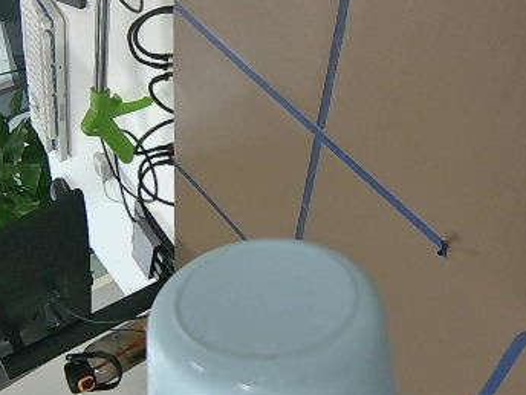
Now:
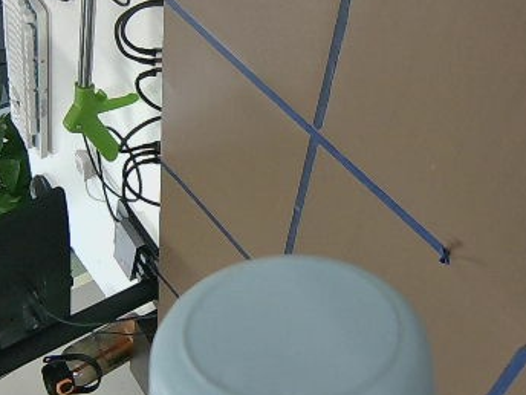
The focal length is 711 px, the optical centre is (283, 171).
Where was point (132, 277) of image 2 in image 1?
[150, 276]
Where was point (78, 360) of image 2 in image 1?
[99, 357]
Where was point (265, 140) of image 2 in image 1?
[272, 140]
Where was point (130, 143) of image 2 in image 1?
[145, 145]
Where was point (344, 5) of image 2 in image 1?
[342, 10]
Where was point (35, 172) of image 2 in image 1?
[55, 175]
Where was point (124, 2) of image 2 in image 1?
[137, 9]
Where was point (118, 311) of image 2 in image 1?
[137, 309]
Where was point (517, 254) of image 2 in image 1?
[510, 246]
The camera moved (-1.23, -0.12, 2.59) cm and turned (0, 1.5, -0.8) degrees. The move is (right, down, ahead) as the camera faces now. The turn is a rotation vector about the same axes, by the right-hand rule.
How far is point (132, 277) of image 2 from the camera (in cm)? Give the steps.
Same point in image 1: (150, 276)
Lens distortion: small
Without the rotation = (150, 276) rotated by (0, -1.5, 0.8) degrees = (129, 275)
Parallax in x = 129 - 132 = -3 px, too small to triangulate
Depth by eye: about 132.8 cm
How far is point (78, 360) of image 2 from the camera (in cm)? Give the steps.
Same point in image 1: (99, 357)
Lens distortion: small
Without the rotation = (99, 357) rotated by (0, -1.5, 0.8) degrees = (76, 356)
Parallax in y = 356 - 360 = -4 px, too small to triangulate
Depth by eye: about 139.5 cm
